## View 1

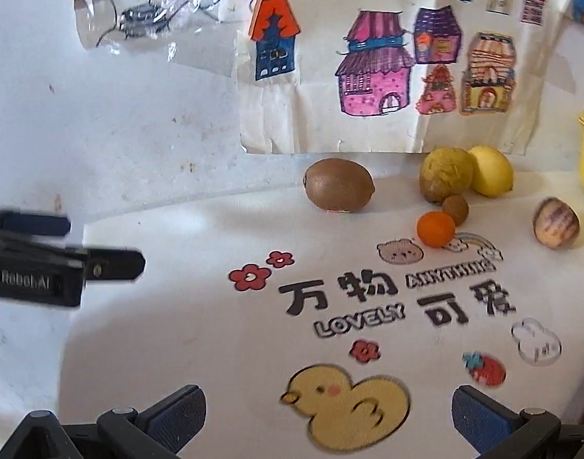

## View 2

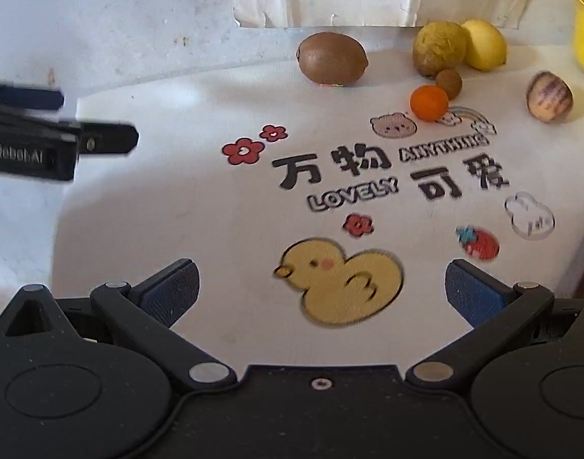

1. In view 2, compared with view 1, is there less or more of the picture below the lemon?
more
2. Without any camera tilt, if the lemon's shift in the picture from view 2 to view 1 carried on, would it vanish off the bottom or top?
bottom
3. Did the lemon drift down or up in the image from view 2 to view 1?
down
